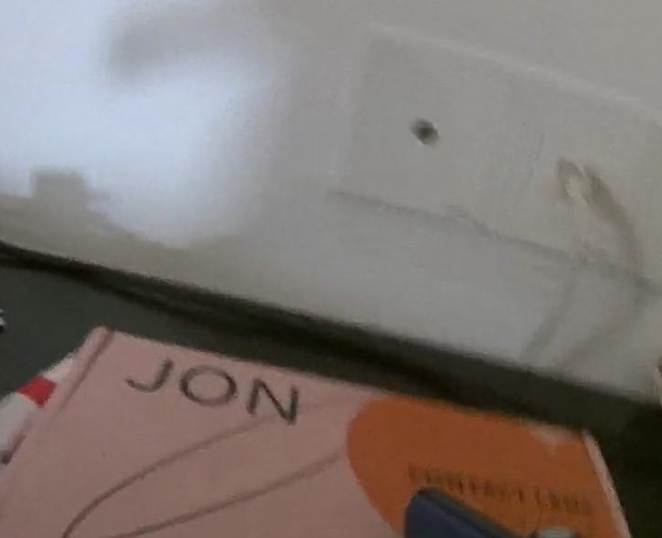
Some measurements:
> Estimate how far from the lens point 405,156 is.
36.1 centimeters
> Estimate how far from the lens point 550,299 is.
38.4 centimeters
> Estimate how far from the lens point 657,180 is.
35.4 centimeters
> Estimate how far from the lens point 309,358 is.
33.8 centimeters
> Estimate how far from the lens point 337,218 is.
37.9 centimeters
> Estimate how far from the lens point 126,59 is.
35.5 centimeters
